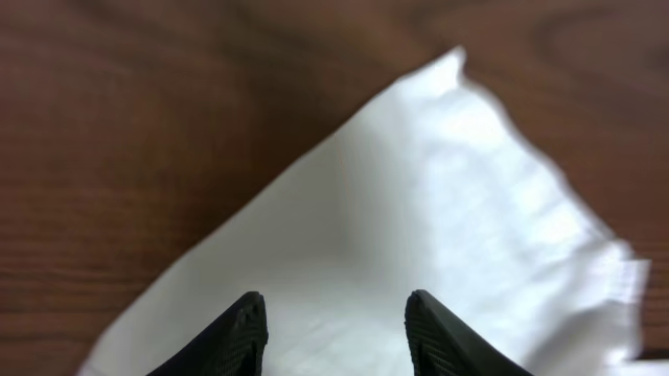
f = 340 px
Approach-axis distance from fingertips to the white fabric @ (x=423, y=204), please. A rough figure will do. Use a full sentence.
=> The approach-axis offset between the TCP and the white fabric @ (x=423, y=204) is 8 centimetres.
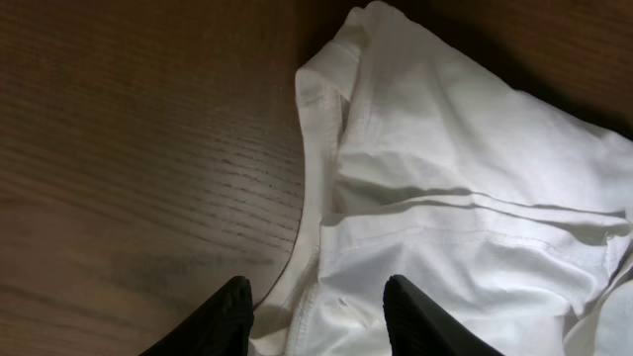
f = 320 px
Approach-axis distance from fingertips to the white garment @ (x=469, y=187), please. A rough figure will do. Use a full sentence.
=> The approach-axis offset between the TCP and the white garment @ (x=469, y=187) is 8 centimetres.
